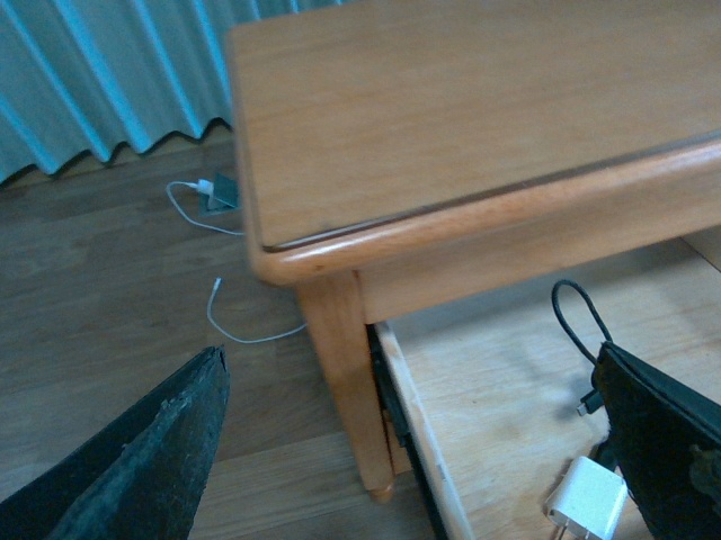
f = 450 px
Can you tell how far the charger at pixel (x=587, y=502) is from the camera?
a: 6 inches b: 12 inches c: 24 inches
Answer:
b
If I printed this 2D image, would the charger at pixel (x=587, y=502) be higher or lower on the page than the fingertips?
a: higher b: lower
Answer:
b
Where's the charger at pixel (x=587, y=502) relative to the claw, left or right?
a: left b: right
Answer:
b
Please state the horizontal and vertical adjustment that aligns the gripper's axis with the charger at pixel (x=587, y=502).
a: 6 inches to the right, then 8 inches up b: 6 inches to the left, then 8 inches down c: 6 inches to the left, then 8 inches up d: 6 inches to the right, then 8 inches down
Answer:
d
